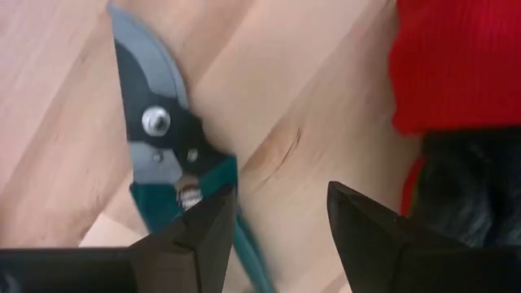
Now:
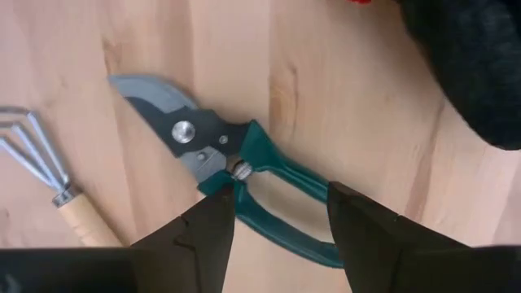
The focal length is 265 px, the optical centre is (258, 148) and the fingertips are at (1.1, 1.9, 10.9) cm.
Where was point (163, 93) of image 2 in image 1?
[161, 62]
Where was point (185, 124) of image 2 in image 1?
[162, 113]
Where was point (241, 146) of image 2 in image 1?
[205, 173]
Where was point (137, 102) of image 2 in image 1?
[125, 54]
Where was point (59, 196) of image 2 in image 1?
out of view
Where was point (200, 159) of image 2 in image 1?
[154, 160]
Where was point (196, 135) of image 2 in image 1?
[167, 134]
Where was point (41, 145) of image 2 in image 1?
out of view
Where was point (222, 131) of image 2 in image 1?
[195, 143]
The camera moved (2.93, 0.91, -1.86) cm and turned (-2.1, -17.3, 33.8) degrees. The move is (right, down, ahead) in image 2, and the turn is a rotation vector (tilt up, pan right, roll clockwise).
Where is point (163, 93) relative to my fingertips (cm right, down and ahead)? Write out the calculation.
In image 1: (161, 62)
Lens distortion: small
Without the rotation = (161, 62) rotated by (2.1, 17.3, -33.8) degrees = (209, 101)
Parallax in x = 209 − 163 = 46 px
Pixels from centre = 209 − 258 = -49 px
Depth = (focal length × move right − pixels from centre × move ahead) ÷ parallax = (265 × 2.93 − (-49) × (-1.86)) ÷ 46 = (776.45 − 91.14) ÷ 46 = 685.31 ÷ 46 = 14.9 cm
Right of the camera = (x − centre x) × depth ÷ focal length = (163 − 258) × 14.9 ÷ 265 = -5.3 cm
Down from the camera = (y − centre y) × depth ÷ focal length = (93 − 148) × 14.9 ÷ 265 = -3.1 cm
Offset = (right, down, depth) − fingertips = (-5.3, -3.1, 14.9) − (1.1, 1.9, 10.9) = (-6.4, -5.0, 4.0) cm
If I closed now, would that point be between the fingertips? no
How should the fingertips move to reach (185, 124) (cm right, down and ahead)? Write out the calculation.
In image 1: (162, 113)
Lens distortion: small
Without the rotation = (162, 113) rotated by (2.1, 17.3, -33.8) degrees = (236, 140)
Parallax in x = 236 − 185 = 51 px
Pixels from centre = 236 − 258 = -22 px
Depth = (focal length × move right − pixels from centre × move ahead) ÷ parallax = (265 × 2.93 − (-22) × (-1.86)) ÷ 51 = (776.45 − 40.92) ÷ 51 = 735.53 ÷ 51 = 14.4 cm
Right of the camera = (x − centre x) × depth ÷ focal length = (185 − 258) × 14.4 ÷ 265 = -4.0 cm
Down from the camera = (y − centre y) × depth ÷ focal length = (124 − 148) × 14.4 ÷ 265 = -1.3 cm
Offset = (right, down, depth) − fingertips = (-4.0, -1.3, 14.4) − (1.1, 1.9, 10.9) = (-5.1, -3.2, 3.5) cm
If I closed now, would that point be between the fingertips? no
